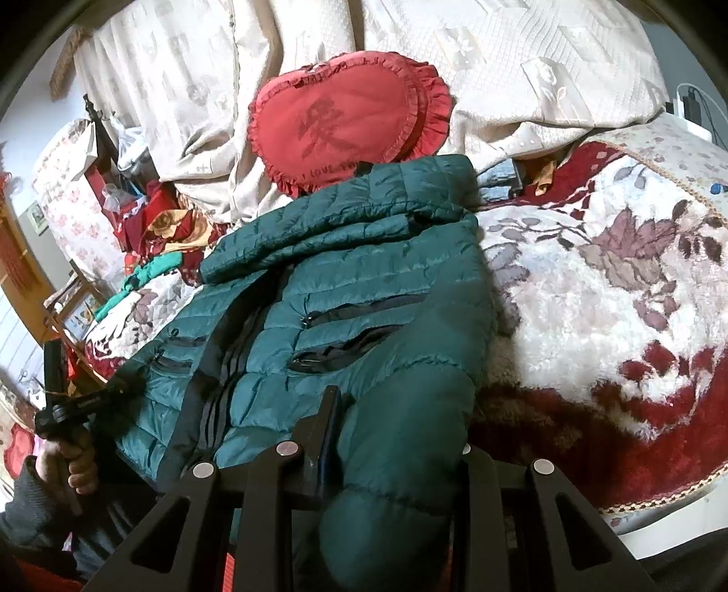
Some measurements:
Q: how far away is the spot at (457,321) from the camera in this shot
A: about 117 millimeters
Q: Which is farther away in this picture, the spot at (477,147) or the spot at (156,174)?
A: the spot at (156,174)
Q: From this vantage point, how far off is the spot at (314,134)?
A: about 462 millimeters
